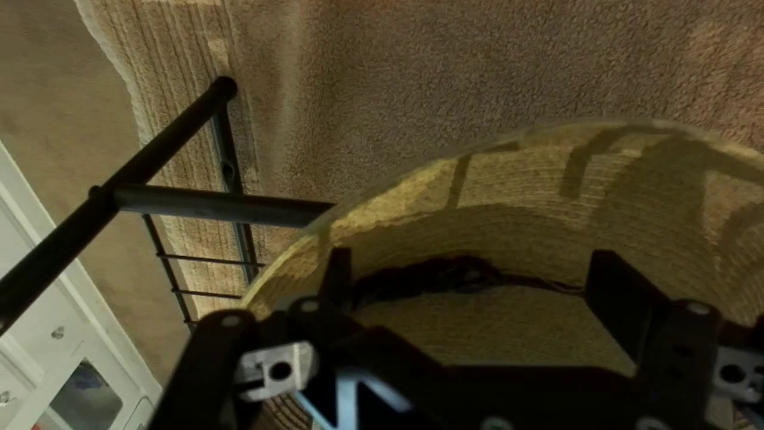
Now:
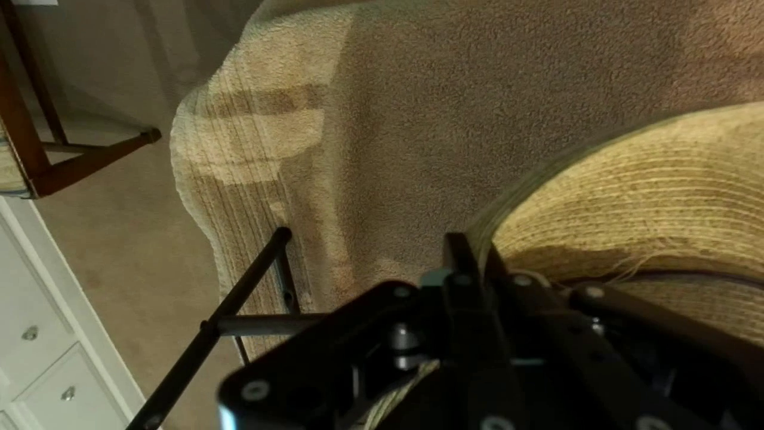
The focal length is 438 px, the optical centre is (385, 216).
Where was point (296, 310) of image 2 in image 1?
[237, 188]
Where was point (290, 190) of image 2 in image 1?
[238, 24]
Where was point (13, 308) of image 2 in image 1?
out of view
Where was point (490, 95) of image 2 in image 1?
out of view
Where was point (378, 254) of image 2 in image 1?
[348, 132]
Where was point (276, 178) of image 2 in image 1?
[218, 2]
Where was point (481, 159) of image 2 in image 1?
[506, 18]
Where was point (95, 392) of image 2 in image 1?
[18, 246]
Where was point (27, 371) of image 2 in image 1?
out of view
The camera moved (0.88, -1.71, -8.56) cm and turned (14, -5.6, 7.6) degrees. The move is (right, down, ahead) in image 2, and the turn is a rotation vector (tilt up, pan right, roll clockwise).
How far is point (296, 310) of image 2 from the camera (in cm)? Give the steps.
Same point in image 1: (237, 188)
Lens distortion: small
Corrected for the turn = (237, 188) rotated by (-14, 5.6, -7.6) degrees = (286, 312)
Parallax in x = 286 − 296 = -10 px
Pixels from centre = 286 − 385 = -99 px
Depth = (focal length × move right − pixels from centre × move ahead) ÷ parallax = (438 × 0.88 − (-99) × (-8.56)) ÷ (-10) = (385.44 − 847.44) ÷ (-10) = -462 ÷ (-10) = 46.2 cm
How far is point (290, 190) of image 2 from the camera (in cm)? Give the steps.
Same point in image 1: (238, 24)
Lens distortion: small
Corrected for the turn = (238, 24) rotated by (-14, 5.6, -7.6) degrees = (277, 161)
Parallax in y = 161 − 190 = -29 px
Pixels from centre = 161 − 216 = -55 px
Depth = (focal length × move down − pixels from centre × move ahead) ÷ parallax = (438 × (-1.71) − (-55) × (-8.56)) ÷ (-29) = (-748.98 − 470.8) ÷ (-29) = -1219.78 ÷ (-29) = 42.1 cm
